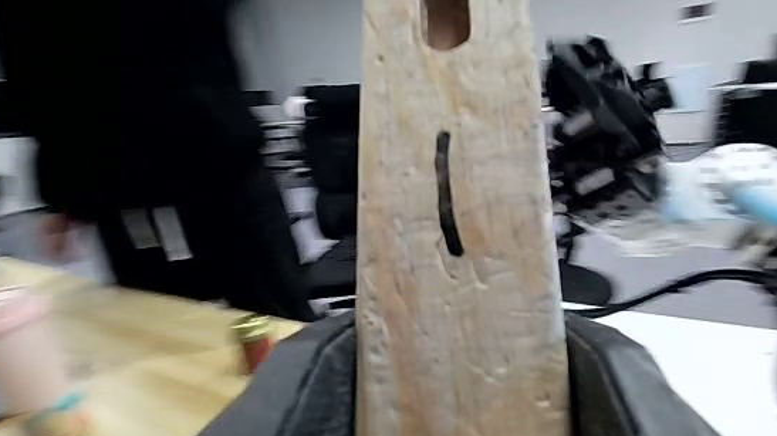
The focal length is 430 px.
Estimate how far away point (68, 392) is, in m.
0.504
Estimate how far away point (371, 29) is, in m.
0.091
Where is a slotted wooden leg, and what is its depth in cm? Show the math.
Position in the image: (462, 193)
Edges: (358, 248), (554, 248)
Apparent span = 554 - 358 = 196 px
Actual span ~ 3.8 cm
Distance from the camera = focal length * actual span / apparent span = 430 * 3.8 / 196 = 8.3 cm
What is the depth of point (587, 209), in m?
0.249
